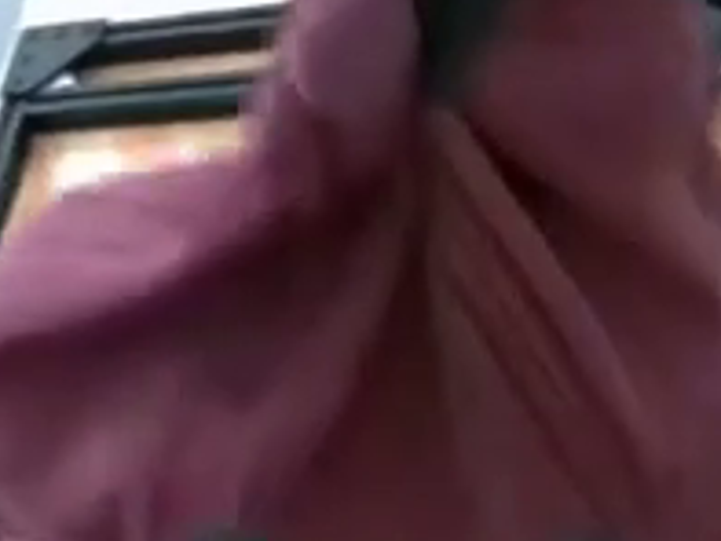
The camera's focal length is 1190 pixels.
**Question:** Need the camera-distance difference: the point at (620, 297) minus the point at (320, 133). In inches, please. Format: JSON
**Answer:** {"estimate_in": 1.1}

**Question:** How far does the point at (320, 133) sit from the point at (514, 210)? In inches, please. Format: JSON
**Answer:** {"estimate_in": 1.2}

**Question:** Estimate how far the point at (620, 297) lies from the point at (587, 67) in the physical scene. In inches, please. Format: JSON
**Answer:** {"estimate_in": 1.4}

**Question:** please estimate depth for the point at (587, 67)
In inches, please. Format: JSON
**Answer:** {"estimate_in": 6.8}

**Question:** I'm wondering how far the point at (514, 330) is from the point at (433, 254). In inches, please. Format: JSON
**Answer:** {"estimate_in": 0.6}

